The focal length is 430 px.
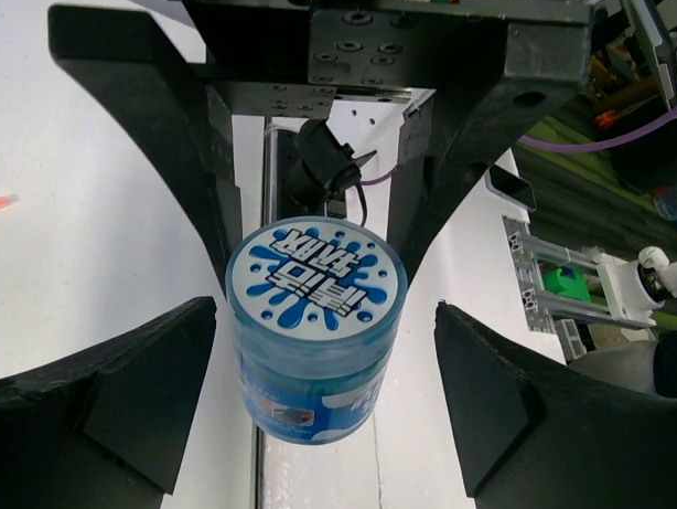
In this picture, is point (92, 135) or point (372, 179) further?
point (372, 179)

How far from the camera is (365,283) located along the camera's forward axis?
15.2 centimetres

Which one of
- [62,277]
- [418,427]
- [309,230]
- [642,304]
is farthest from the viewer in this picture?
[642,304]

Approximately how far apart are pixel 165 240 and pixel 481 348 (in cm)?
45.5

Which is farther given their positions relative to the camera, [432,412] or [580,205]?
[580,205]

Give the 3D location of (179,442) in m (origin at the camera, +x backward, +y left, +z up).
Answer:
(-0.119, 0.044, -0.052)

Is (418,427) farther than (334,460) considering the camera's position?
Yes

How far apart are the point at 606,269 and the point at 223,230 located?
1013 millimetres

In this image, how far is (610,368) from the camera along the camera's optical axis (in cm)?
106.7

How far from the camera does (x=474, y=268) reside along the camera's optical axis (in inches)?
30.25

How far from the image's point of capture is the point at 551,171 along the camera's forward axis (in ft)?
9.95

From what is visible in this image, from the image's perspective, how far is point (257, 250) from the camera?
0.521 feet

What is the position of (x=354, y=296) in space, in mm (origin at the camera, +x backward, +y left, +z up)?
(-147, -5, -14)

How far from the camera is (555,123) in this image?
3493mm

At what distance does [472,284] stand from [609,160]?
3.78m

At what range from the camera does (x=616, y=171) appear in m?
3.77

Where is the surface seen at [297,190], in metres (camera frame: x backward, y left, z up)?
(-0.579, 0.055, 0.085)

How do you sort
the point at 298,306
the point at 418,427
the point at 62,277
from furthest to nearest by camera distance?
the point at 418,427
the point at 62,277
the point at 298,306

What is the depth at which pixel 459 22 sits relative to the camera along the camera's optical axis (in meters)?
0.09

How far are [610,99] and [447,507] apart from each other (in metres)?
4.42

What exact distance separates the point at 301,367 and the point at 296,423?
39mm

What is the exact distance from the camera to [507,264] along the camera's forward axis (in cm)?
82.7

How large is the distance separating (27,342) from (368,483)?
0.39 meters
